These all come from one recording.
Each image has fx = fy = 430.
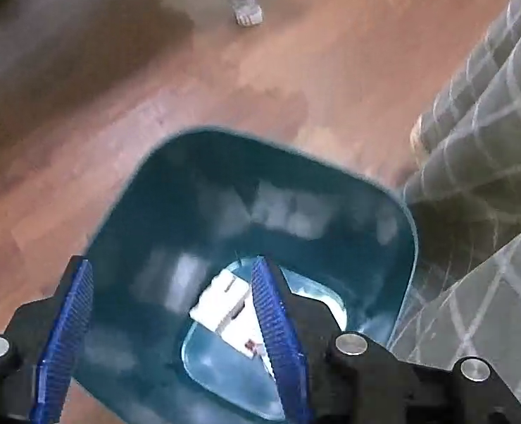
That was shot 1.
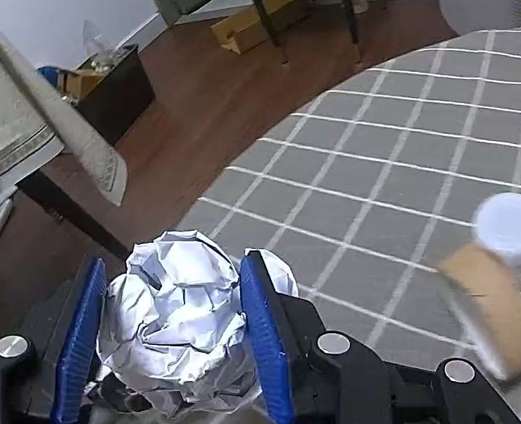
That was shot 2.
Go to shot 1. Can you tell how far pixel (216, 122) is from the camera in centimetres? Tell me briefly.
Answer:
Its depth is about 68.9 centimeters.
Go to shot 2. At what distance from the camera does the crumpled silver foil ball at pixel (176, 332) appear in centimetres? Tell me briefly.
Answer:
Somewhere near 11.1 centimeters.
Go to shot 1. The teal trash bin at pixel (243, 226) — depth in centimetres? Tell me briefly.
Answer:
The depth is 51.3 centimeters.
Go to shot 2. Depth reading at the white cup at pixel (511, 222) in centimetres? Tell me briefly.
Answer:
The camera is 19.4 centimeters from the white cup at pixel (511, 222).
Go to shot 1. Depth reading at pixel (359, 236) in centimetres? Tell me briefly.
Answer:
It's 38.6 centimeters away.
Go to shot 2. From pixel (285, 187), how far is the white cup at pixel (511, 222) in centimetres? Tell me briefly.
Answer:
Approximately 14.7 centimeters.
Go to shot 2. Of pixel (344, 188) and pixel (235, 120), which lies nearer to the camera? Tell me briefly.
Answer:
It looks like pixel (344, 188) is nearer.
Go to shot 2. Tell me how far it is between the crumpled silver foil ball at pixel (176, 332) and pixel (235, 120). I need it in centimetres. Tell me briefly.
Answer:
I'd say 129.3 centimeters.
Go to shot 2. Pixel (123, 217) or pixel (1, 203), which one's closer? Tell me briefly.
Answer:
Pixel (123, 217), by the look of it.
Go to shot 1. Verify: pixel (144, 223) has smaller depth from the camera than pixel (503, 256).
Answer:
no
